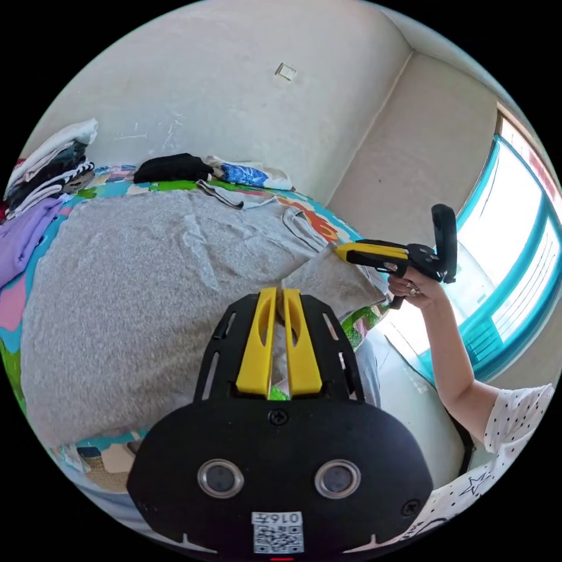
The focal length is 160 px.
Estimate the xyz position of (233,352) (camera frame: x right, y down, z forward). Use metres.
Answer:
(-0.025, 0.032, 0.073)

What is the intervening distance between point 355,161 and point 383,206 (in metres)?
0.57

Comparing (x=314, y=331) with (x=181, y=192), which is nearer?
(x=314, y=331)

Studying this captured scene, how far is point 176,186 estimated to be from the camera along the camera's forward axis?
1.337 feet

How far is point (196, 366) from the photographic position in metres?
0.13

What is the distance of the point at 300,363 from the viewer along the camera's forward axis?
7.0cm

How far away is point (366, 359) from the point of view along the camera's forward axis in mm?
360

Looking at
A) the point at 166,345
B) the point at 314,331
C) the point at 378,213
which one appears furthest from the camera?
the point at 378,213

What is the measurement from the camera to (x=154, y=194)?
1.038 feet

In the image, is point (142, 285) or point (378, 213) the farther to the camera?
point (378, 213)

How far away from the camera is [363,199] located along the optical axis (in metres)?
1.42

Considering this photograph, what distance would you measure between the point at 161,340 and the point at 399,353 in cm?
190.8

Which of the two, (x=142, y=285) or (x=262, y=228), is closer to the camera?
(x=142, y=285)

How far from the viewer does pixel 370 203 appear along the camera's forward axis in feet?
4.54

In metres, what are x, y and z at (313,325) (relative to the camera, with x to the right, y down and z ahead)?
(0.016, 0.022, 0.089)

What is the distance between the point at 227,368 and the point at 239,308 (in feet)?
0.13

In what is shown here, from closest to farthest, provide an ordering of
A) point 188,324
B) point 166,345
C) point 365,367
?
point 166,345
point 188,324
point 365,367

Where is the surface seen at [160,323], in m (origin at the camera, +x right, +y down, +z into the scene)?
(-0.132, 0.039, 0.142)

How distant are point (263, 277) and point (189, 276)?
110 mm

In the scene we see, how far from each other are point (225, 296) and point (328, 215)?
69.1 cm

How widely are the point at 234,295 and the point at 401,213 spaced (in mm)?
1652

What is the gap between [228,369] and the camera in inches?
2.58

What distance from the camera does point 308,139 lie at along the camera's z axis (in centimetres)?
94.9
